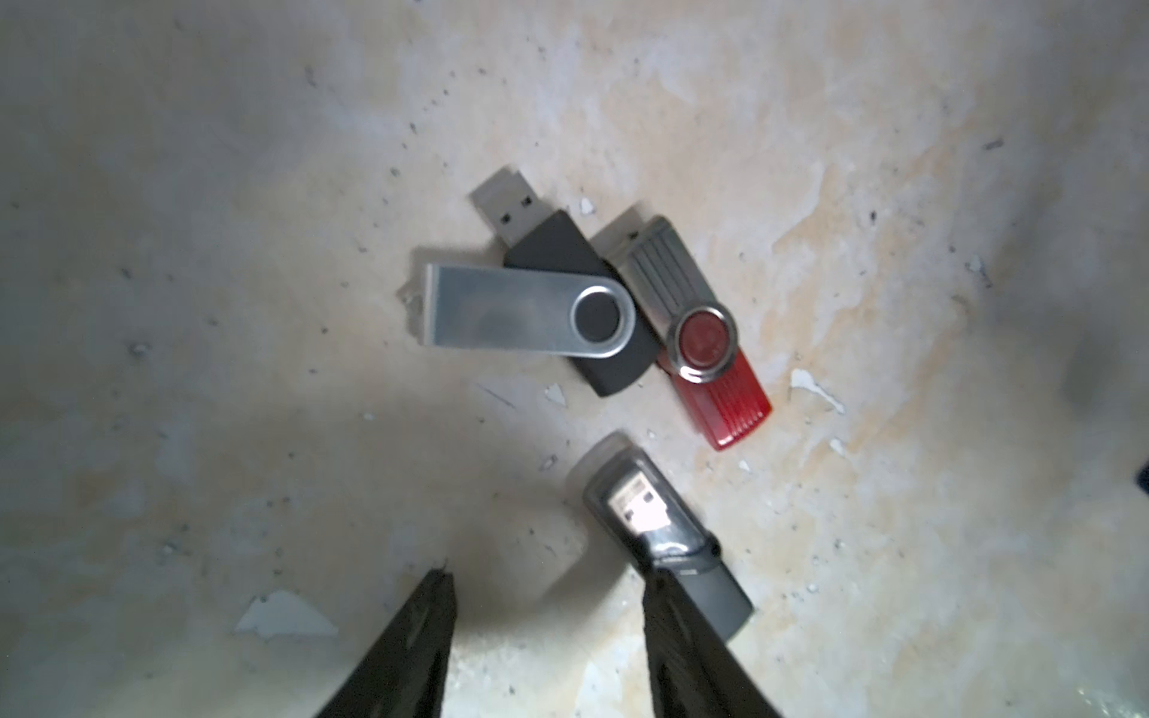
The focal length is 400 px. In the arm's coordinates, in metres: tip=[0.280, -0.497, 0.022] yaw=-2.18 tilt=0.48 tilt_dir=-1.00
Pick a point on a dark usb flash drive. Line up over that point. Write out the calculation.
Dark usb flash drive: at (540, 235)
Where the gripper would land: (556, 578)
Offset right in the image ≈ -0.005 m
Offset up in the image ≈ 0.076 m
Image right, in the arm's axes = (cos(yaw), sin(yaw)) = (cos(-2.18), sin(-2.18)) = (-0.572, -0.820)
Image up, in the arm's axes = (-sin(yaw), cos(yaw)) = (0.820, -0.572)
Move = offset right * image right + offset up * image up = -0.005 * (-0.572, -0.820) + 0.076 * (0.820, -0.572) = (0.065, -0.039) m
New position = tip + move = (0.280, -0.497) + (0.065, -0.039) = (0.345, -0.536) m
Length of the move = sqrt(0.065^2 + (-0.039)^2) = 0.076 m
Lined up already (within 0.02 m)? 0.076 >= 0.02, so no
